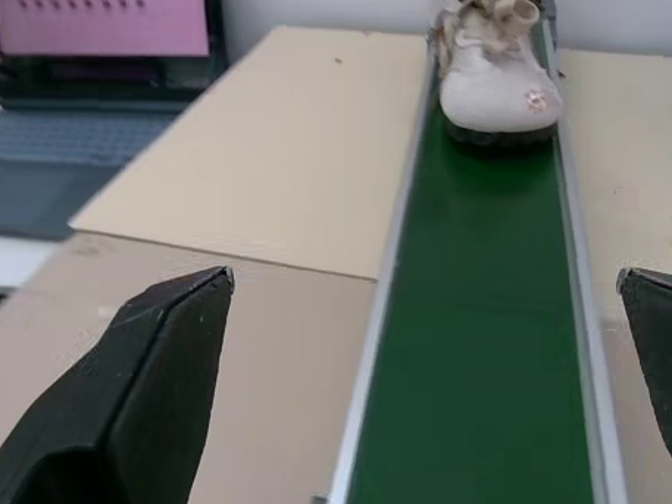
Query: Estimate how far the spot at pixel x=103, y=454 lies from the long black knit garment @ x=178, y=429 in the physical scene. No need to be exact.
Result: I can't spot any long black knit garment.
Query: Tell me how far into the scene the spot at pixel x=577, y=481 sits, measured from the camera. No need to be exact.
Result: It's 0.18 m away.
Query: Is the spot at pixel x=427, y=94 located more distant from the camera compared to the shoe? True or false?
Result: true
